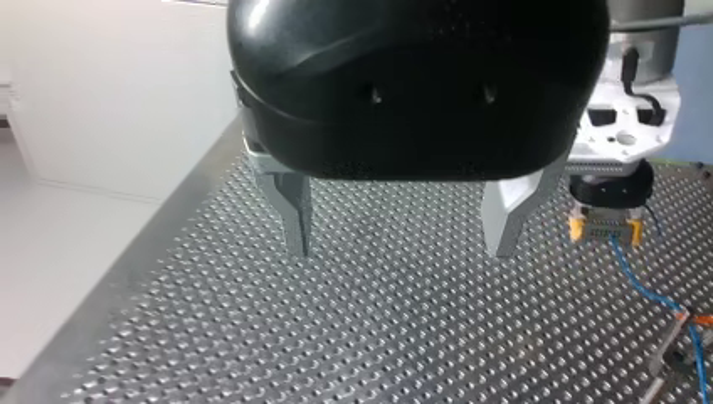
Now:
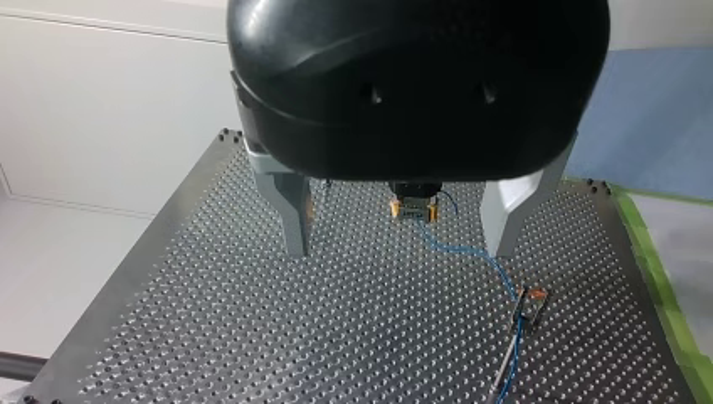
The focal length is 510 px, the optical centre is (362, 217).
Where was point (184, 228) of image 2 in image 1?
[199, 215]
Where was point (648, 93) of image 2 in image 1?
out of view
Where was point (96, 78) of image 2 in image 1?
[120, 52]
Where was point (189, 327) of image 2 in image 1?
[196, 344]
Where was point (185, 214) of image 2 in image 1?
[202, 198]
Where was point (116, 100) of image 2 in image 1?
[141, 76]
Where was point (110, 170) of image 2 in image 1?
[136, 154]
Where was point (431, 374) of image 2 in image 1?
out of view
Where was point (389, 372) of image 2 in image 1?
out of view
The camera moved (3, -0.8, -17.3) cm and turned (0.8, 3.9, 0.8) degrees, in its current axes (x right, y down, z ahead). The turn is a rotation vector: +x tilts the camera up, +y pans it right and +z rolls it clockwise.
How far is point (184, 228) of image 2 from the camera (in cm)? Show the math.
In image 1: (199, 215)
Lens distortion: small
Corrected for the turn = (199, 215) rotated by (-0.8, -3.9, -0.8) degrees = (160, 225)
Shift in x = 160 − 184 = -24 px
Pixels from centre = 160 − 362 = -202 px
Depth = (focal length × move right − pixels from centre × move ahead) ÷ shift = (510 × 3 − (-202) × (-17.3)) ÷ (-24) = (1530 − 3494.6) ÷ (-24) = -1964.6 ÷ (-24) = 81.9 cm
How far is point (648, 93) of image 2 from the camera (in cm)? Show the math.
In image 1: out of view, so can't triangulate
Depth ≈ 106.9 cm
